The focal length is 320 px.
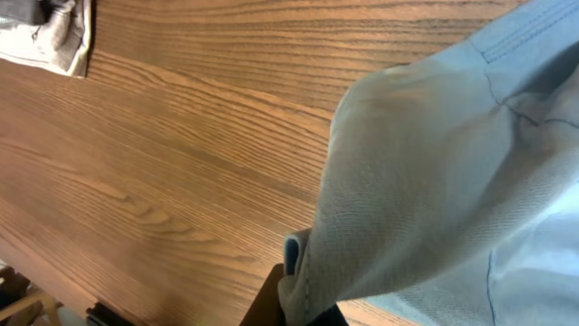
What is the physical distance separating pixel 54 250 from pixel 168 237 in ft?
0.870

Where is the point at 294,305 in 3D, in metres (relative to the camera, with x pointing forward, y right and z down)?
(0.067, 0.001, 0.030)

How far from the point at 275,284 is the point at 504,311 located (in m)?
0.229

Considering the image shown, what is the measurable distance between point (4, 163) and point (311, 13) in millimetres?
546

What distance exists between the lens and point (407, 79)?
218 mm

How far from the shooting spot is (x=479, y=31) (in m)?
0.199

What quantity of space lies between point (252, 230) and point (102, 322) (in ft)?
1.051

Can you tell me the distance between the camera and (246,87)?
28.5cm

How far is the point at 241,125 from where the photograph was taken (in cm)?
29.7

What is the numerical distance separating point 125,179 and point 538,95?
404mm

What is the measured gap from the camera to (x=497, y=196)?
18.9 cm

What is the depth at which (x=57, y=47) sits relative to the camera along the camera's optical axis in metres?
0.326

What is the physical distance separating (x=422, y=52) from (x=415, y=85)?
0.025 m

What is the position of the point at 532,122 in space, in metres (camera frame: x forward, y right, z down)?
(0.196, 0.152, -0.025)

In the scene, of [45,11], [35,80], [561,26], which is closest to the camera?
[561,26]

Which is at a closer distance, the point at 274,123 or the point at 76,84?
the point at 274,123

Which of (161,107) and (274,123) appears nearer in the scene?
(274,123)

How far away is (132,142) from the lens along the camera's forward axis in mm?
365

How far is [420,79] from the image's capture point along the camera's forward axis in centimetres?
21.6

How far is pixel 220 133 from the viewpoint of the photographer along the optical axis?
0.309 meters

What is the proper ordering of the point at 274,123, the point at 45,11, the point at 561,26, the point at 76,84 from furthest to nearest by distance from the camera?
the point at 76,84, the point at 45,11, the point at 274,123, the point at 561,26

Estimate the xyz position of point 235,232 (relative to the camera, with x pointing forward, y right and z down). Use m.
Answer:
(0.331, -0.055, 0.071)

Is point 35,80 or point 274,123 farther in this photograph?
point 35,80
